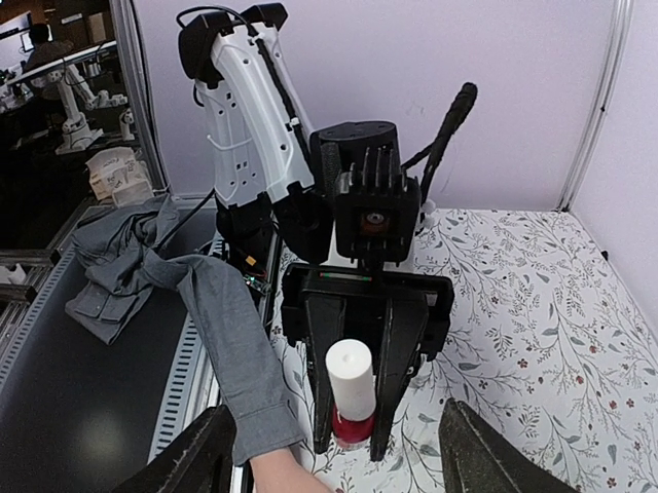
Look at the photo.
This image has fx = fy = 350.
> With the point at [460, 224] as zero, what's the depth of the point at [100, 126]?
366 millimetres
> how far away is the point at [177, 286] from the camera in this shot
528 millimetres
> What's the camera-distance offset of the point at [486, 204] beyond the point at [479, 27]?
275 millimetres
> Find the distance between the point at [227, 93] and the point at [486, 204].
682 millimetres
> Say the depth of the point at [608, 135].
604 millimetres
> Tell me the distance from the viewpoint to the point at [227, 93].
386 millimetres
> need distance the point at [479, 27] to the point at [608, 135]
394 millimetres
